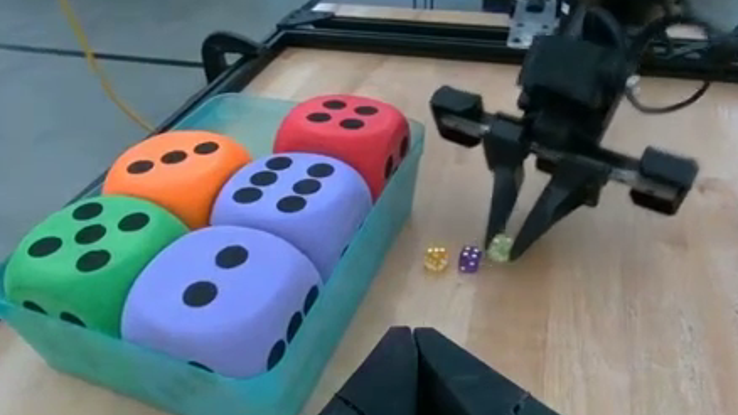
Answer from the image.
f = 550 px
- If you want to line up with the green tray @ 223,405, is it a left or a right move?
(A) right
(B) left
- B
- To have my jaws aim straight at the green tray @ 223,405, which way in my camera view: up or down?
(A) up
(B) down
- B
- How far is the green tray @ 223,405 in front of your fingers, counting only the gripper's forward direction?
(A) 4.9 inches
(B) 18.6 inches
(C) 11.9 inches
(D) 7.6 inches
- A
- My fingers vs the green die @ 88,252: how far apart, left to right?
(A) 6.0 inches left
(B) 6.0 inches right
- A
- After going 4 inches forward, am I still short of the green die @ 88,252?
(A) Yes
(B) No
- A
